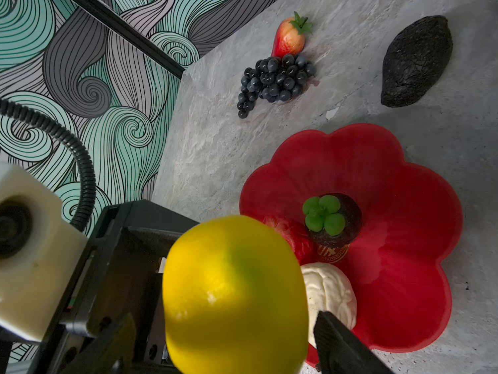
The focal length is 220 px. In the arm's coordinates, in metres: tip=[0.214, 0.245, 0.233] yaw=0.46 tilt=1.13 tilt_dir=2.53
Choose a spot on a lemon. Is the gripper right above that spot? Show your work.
Lemon: at (234, 282)
Where the gripper would land: (366, 316)
Error right in the picture ≈ 0.026 m, ignoring height (the point only appears left of the landing spot because of the viewpoint)
Error up in the picture ≈ 0.013 m
Picture right, in the arm's axes = (cos(yaw), sin(yaw)) = (cos(0.46), sin(0.46)) = (0.896, 0.444)
Picture up, in the arm's axes = (-sin(yaw), cos(yaw)) = (-0.444, 0.896)
Move = error right × picture right + error up × picture up = 0.026 × (0.896, 0.444) + 0.013 × (-0.444, 0.896) = (0.018, 0.023) m
Target = tip + move = (0.214, 0.245) + (0.018, 0.023) = (0.232, 0.268) m
Distance to move = √(0.018² + 0.023²) = 0.029 m
Lined up (within 0.02 m)? 0.029 ≥ 0.02, so no
